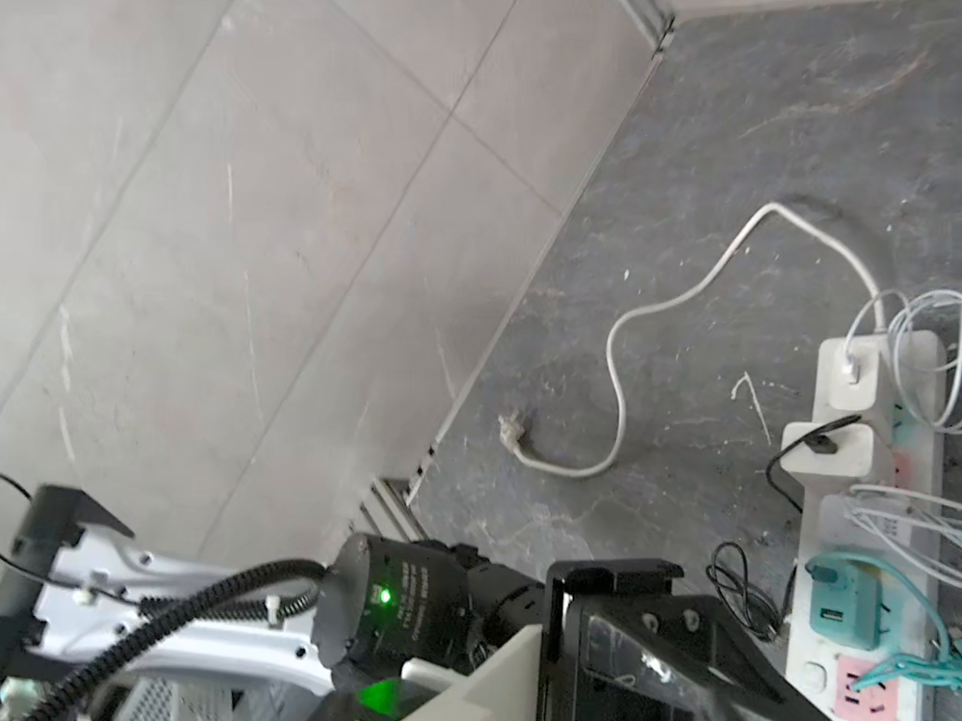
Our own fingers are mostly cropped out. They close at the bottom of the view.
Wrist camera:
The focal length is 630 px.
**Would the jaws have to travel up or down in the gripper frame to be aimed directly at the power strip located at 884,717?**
In the gripper's own frame, the vertical direction toward the power strip located at 884,717 is down.

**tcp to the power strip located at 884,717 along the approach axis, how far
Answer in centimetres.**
Still 17.6 cm.

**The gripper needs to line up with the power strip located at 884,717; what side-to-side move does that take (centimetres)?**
21.3 cm right to line up with the power strip located at 884,717.

